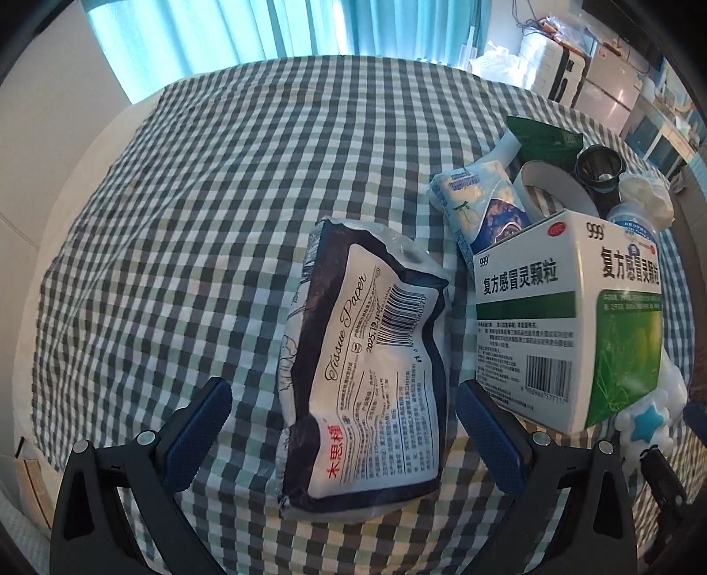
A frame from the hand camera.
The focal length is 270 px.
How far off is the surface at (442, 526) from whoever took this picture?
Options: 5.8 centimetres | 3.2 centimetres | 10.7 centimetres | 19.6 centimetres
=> 10.7 centimetres
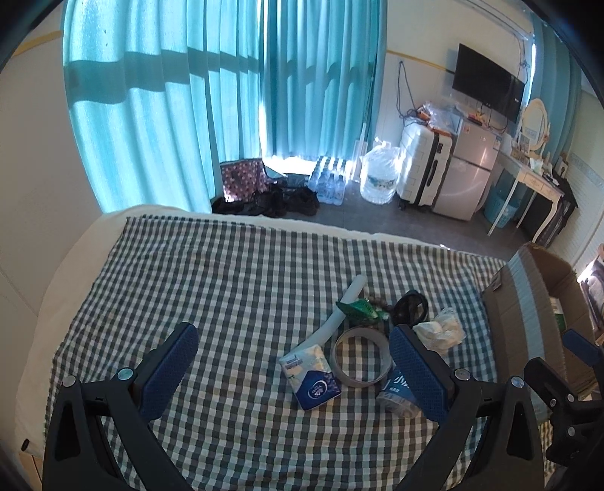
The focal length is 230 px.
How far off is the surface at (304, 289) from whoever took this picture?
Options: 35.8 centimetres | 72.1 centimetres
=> 35.8 centimetres
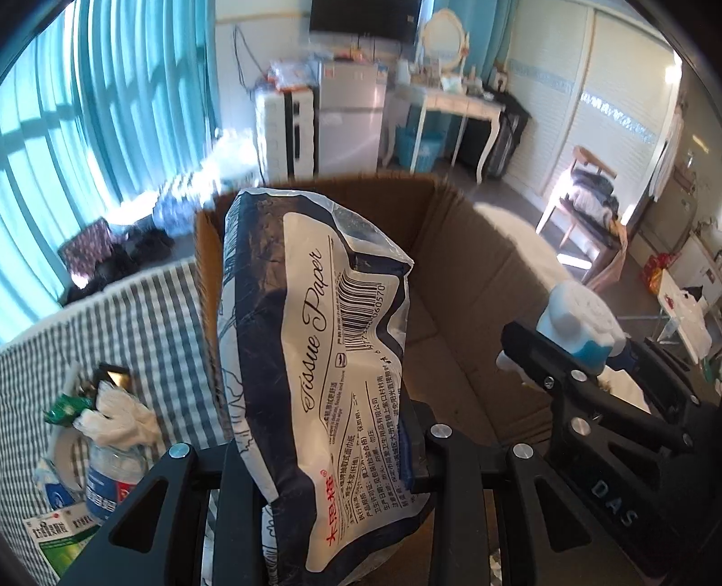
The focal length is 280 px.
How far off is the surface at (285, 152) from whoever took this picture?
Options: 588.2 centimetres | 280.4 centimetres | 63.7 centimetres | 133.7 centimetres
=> 133.7 centimetres
